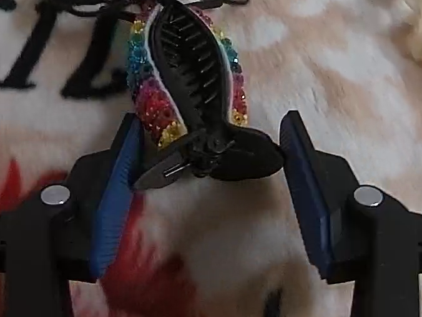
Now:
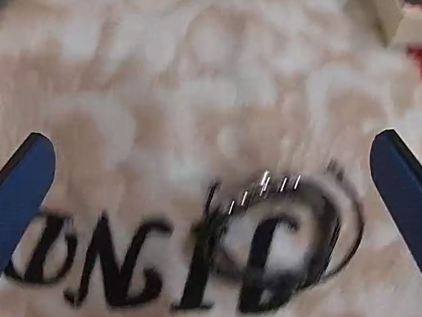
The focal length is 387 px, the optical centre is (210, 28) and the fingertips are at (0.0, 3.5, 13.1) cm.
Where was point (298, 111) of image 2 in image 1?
out of view
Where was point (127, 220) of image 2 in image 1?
out of view
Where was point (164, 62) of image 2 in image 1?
out of view
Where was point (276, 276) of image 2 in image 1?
[117, 57]
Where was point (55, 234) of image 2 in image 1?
out of view
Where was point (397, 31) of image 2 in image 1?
out of view
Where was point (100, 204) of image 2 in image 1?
out of view
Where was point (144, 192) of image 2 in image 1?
out of view
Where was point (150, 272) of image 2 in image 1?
out of view
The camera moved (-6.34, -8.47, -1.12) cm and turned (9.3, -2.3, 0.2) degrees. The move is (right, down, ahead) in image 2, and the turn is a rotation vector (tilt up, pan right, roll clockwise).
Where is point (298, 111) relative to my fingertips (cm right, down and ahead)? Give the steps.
Match in image 1: out of view, so can't triangulate
Estimated depth ≈ 23.0 cm
Right of the camera ≈ 5.4 cm
Down from the camera ≈ 5.1 cm
Offset = (right, down, depth) - fingertips = (5.4, 5.1, 23.0) - (0.0, 3.5, 13.1) = (5.4, 1.6, 9.9) cm
If I closed now, would that point be between the fingertips? no
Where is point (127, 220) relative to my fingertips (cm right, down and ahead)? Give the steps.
Match in image 1: out of view, so can't triangulate
Estimated depth ≈ 17.7 cm
Right of the camera ≈ -4.3 cm
Down from the camera ≈ 9.8 cm
Offset = (right, down, depth) - fingertips = (-4.3, 9.8, 17.7) - (0.0, 3.5, 13.1) = (-4.3, 6.3, 4.6) cm
If I closed now, would that point be between the fingertips? no
